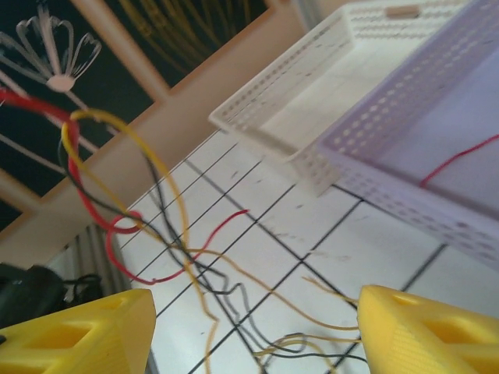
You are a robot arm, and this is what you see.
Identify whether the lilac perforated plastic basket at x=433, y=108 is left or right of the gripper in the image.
right

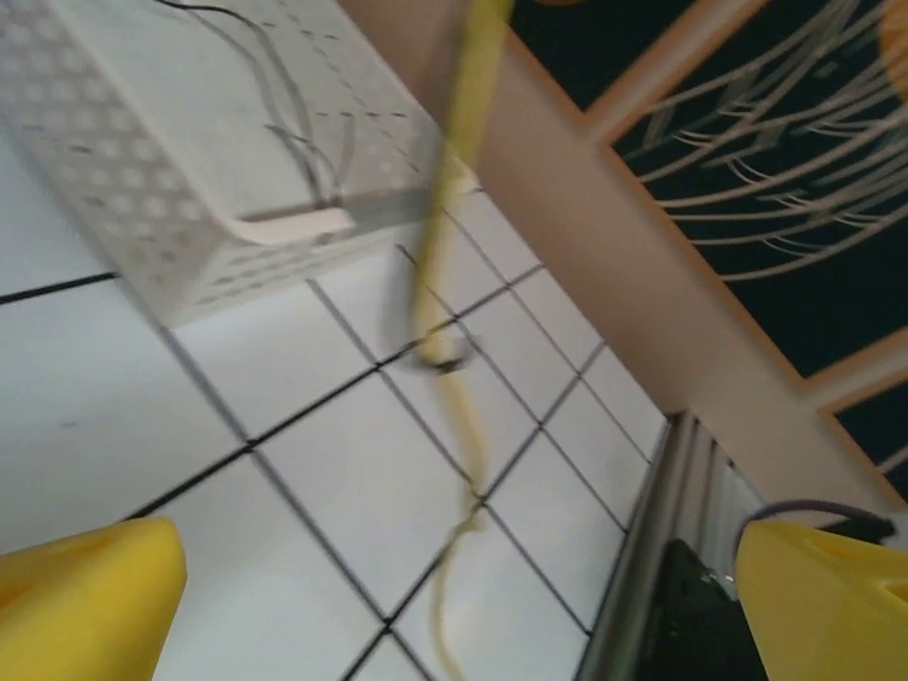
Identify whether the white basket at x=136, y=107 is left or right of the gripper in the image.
left

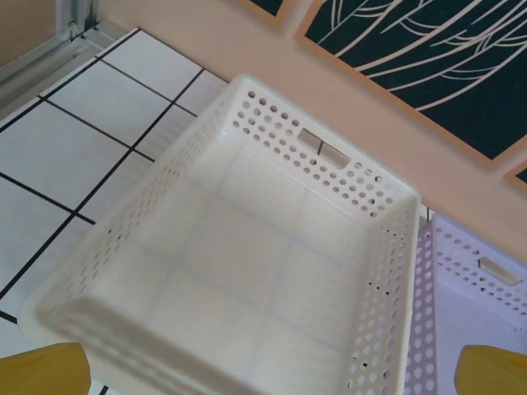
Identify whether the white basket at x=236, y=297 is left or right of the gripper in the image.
left

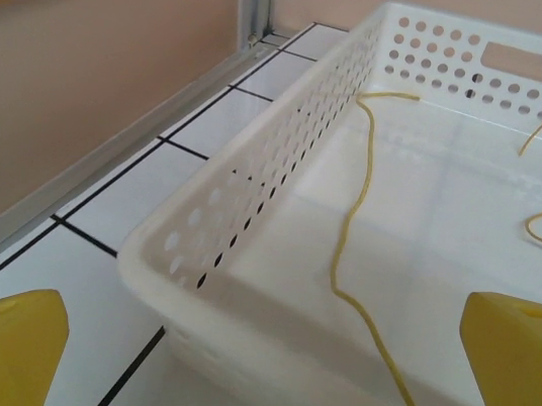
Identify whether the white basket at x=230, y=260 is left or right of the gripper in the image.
left

